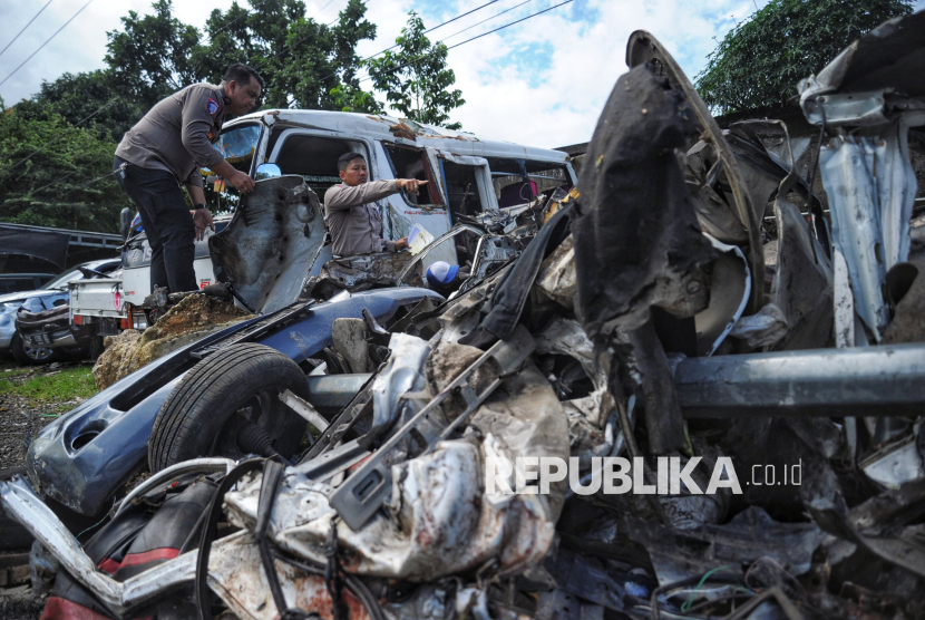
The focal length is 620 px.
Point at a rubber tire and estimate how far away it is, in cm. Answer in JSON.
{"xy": [223, 400], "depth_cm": 228.7}
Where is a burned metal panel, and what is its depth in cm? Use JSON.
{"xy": [270, 243], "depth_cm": 398.3}
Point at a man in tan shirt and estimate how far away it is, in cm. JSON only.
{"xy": [182, 163], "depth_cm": 377.7}
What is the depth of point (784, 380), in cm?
169.8
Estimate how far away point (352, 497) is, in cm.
158.0
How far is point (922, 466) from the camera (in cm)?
170.8
